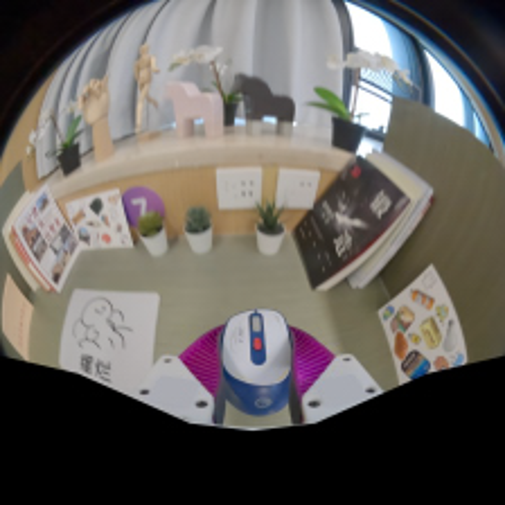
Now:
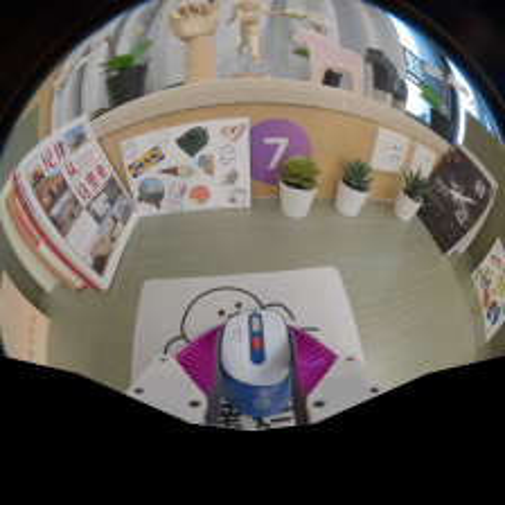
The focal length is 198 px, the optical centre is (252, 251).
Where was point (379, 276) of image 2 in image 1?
[193, 305]
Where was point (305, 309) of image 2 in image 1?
[130, 317]
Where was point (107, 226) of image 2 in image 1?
[61, 256]
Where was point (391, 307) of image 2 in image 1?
[191, 332]
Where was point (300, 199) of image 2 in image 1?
[152, 244]
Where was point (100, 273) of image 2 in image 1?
[56, 283]
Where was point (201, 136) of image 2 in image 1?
[99, 203]
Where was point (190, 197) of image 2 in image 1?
[102, 239]
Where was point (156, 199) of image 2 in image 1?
[87, 240]
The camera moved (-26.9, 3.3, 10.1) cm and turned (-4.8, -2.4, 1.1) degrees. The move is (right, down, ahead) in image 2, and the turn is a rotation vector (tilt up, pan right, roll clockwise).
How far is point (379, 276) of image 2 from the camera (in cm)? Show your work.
Same point in image 1: (193, 305)
Lens distortion: too large to triangulate
Depth ≈ 23.7 cm
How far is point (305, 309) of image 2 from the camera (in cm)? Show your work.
Same point in image 1: (130, 317)
Lens distortion: too large to triangulate
Depth ≈ 21.2 cm
